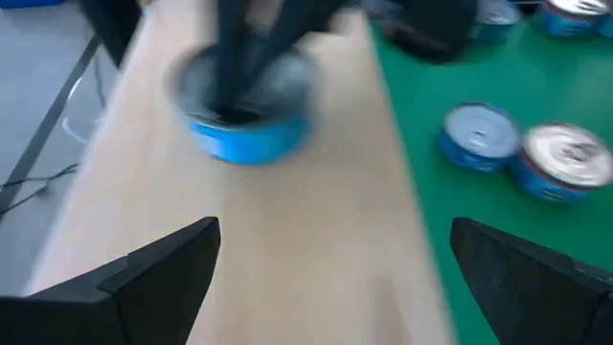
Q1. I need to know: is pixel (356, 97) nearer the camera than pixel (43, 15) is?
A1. Yes.

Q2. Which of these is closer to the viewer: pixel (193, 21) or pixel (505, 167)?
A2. Pixel (193, 21).

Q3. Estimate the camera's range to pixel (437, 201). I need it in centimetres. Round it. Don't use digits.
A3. Thirty-four centimetres.

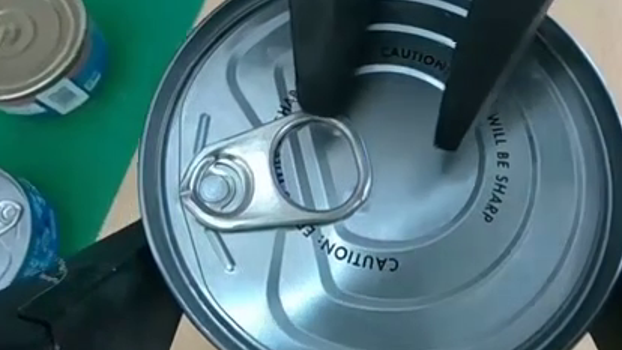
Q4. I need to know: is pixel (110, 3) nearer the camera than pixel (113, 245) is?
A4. No.

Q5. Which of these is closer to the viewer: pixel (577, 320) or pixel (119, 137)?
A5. Pixel (577, 320).

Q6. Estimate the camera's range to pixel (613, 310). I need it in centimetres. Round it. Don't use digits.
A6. Eight centimetres.

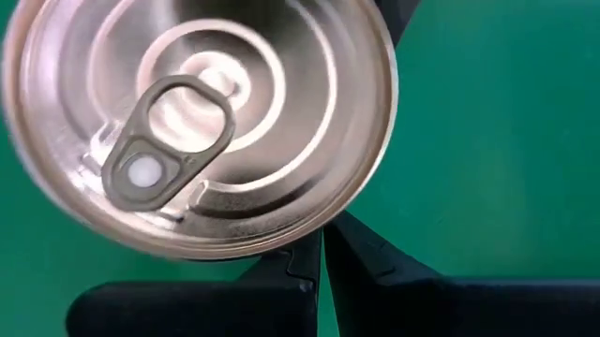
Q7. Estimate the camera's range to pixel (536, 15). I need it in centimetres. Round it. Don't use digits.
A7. Sixteen centimetres.

